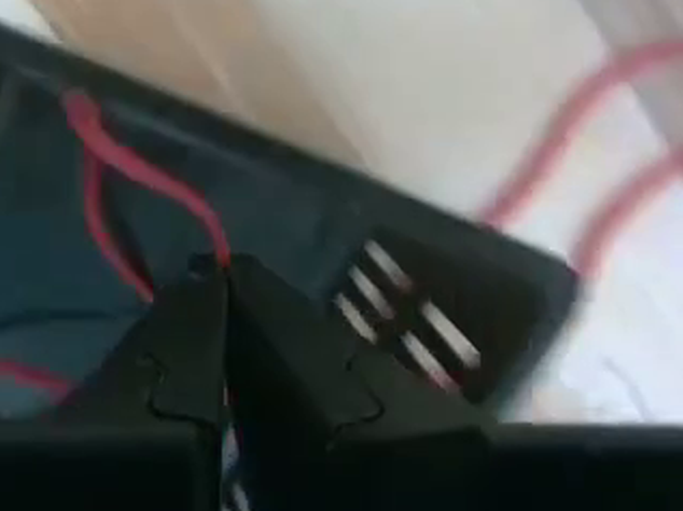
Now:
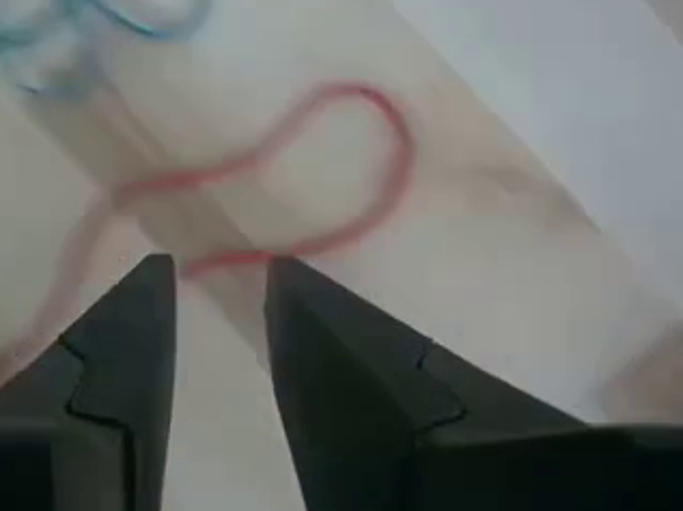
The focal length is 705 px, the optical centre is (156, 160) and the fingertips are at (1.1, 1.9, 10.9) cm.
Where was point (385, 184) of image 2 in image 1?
out of view
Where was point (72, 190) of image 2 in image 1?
[570, 46]
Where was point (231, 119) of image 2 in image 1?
out of view
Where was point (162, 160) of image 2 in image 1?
out of view
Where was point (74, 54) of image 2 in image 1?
out of view
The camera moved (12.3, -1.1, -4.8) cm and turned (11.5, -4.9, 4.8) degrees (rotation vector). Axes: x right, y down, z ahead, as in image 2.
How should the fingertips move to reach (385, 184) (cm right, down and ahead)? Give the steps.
Match in image 1: out of view, so can't triangulate
Estimated depth ≈ 18.3 cm
Right of the camera = (x - centre x) * depth / focal length = (385 - 156) * 18.3 / 705 = 5.9 cm
Down from the camera = (y - centre y) * depth / focal length = (184 - 160) * 18.3 / 705 = 0.6 cm
Offset = (right, down, depth) - fingertips = (5.9, 0.6, 18.3) - (1.1, 1.9, 10.9) = (4.8, -1.3, 7.4) cm
If I closed now, would that point be between the fingertips? no
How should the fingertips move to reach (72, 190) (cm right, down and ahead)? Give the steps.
Match in image 1: (570, 46)
Lens distortion: small
Corrected for the turn = (570, 46) rotated by (-11.5, 4.9, -4.8) degrees = (642, 148)
Disparity in x = 642 - 72 = 570 px
Pixels from centre = 642 - 156 = 486 px
Depth = (focal length * move right - pixels from centre * move ahead) / disparity = (705 * 12.3 - 486 * (-4.8)) / 570 = (8671.5 - (-2332.8)) / 570 = 11004.3 / 570 = 19.3 cm
Right of the camera = (x - centre x) * depth / focal length = (72 - 156) * 19.3 / 705 = -2.3 cm
Down from the camera = (y - centre y) * depth / focal length = (190 - 160) * 19.3 / 705 = 0.8 cm
Offset = (right, down, depth) - fingertips = (-2.3, 0.8, 19.3) - (1.1, 1.9, 10.9) = (-3.4, -1.1, 8.4) cm
If I closed now, would that point be between the fingertips? no
